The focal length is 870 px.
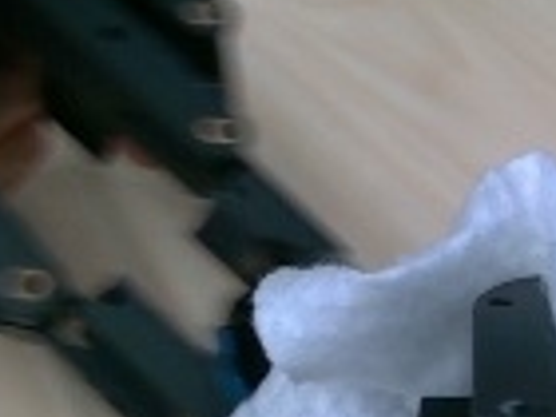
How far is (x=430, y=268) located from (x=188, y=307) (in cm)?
13.2

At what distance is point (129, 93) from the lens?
0.500 feet

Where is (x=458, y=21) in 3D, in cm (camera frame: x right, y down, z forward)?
(6.0, -6.2, 28.7)

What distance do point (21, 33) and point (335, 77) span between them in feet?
0.423

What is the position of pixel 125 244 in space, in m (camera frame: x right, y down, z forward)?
(-0.038, 0.010, 0.241)

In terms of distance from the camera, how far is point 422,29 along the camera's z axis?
0.286 meters

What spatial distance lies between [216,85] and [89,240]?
10.0cm

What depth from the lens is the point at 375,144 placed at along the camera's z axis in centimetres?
25.1

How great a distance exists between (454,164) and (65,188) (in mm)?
108

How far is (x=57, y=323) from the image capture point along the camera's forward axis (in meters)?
0.139

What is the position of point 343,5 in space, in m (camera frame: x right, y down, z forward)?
(0.024, -0.069, 0.303)

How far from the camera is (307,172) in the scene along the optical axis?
0.248m

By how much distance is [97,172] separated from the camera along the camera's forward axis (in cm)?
26.3

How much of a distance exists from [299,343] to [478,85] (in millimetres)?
184

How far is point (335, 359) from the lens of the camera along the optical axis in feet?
0.318

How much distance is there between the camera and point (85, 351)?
142 millimetres

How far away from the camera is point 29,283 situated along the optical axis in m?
0.137
